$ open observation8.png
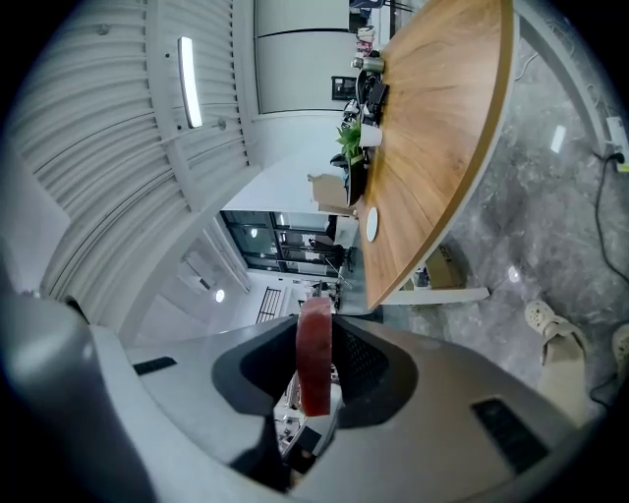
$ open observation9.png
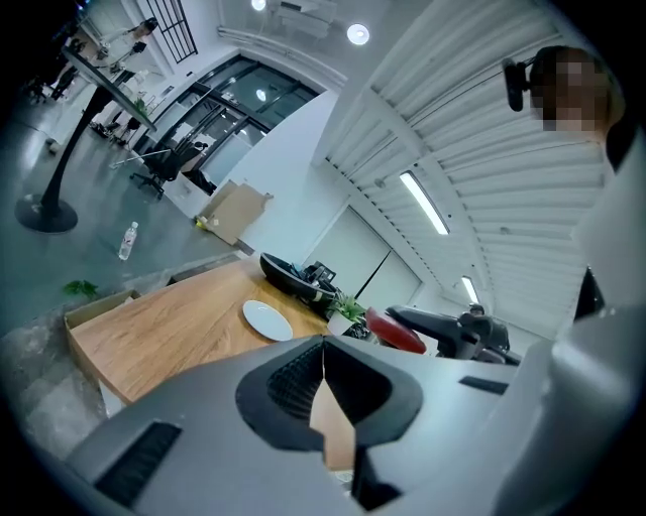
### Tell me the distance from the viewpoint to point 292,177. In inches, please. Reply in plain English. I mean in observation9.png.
119.8 in, roughly.

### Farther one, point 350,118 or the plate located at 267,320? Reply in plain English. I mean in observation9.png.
Point 350,118 is further.

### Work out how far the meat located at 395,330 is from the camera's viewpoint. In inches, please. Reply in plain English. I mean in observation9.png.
Maybe 5.0 in.

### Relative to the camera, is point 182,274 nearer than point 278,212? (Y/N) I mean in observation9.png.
Y

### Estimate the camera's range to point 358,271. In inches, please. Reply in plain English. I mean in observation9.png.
The depth is 152.1 in.

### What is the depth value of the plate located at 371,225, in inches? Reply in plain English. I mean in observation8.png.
Roughly 26.2 in.

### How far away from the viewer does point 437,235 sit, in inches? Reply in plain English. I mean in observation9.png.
About 107.7 in.

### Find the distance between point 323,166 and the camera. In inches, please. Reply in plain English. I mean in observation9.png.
123.7 in.

